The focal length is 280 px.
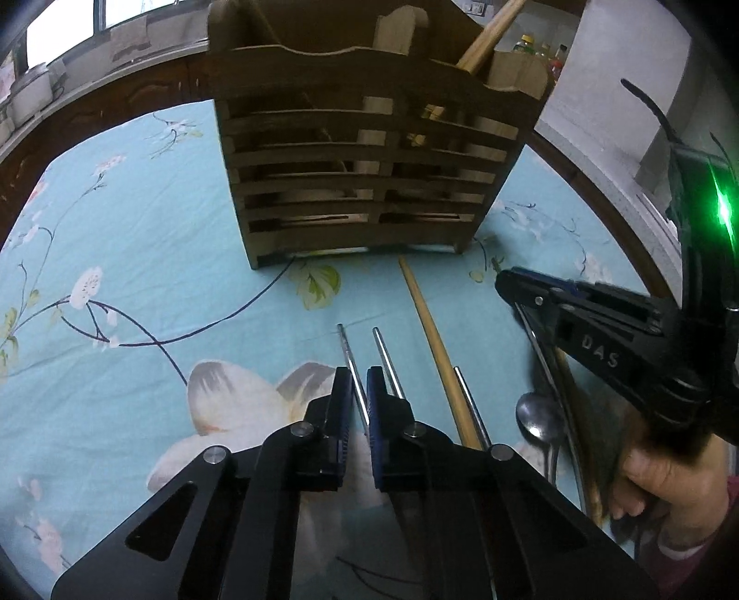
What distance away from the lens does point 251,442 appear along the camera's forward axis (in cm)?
10.5

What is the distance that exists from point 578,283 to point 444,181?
11.1cm

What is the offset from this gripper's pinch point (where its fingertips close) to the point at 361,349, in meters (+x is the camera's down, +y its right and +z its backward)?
(-0.012, 0.003, -0.005)

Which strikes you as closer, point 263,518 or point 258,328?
point 263,518

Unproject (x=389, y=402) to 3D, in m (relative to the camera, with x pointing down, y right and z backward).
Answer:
(0.036, 0.012, -0.098)

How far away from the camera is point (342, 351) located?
0.439 ft

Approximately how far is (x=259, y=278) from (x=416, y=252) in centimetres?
9.6

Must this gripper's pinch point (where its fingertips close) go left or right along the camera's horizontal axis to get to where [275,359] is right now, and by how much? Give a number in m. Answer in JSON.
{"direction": "left", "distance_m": 0.037}

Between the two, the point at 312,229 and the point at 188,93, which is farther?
the point at 188,93

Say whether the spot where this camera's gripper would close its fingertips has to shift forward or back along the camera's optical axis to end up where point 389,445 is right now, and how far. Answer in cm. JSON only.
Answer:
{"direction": "back", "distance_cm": 5.3}

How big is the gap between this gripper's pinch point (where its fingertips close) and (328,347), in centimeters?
1.9

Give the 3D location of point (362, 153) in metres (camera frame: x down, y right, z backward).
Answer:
(-0.063, 0.003, -0.108)

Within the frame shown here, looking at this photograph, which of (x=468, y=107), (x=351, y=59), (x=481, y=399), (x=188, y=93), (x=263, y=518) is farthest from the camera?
(x=188, y=93)

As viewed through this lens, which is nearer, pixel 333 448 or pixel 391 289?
pixel 333 448

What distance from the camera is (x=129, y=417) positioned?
96 millimetres

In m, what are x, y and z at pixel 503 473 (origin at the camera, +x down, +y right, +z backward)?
(0.046, 0.040, -0.060)

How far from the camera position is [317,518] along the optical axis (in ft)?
0.300

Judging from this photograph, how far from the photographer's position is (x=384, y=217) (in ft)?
0.486

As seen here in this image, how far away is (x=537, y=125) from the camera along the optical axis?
0.355m

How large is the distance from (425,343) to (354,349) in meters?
0.036

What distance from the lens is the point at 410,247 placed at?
0.177 meters

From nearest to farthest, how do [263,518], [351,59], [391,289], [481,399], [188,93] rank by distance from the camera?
1. [263,518]
2. [351,59]
3. [481,399]
4. [391,289]
5. [188,93]

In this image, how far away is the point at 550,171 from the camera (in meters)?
0.321

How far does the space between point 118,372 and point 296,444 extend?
0.109 m

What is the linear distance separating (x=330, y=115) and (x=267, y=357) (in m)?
0.107

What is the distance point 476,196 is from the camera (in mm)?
144

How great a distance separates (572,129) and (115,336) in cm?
81.4
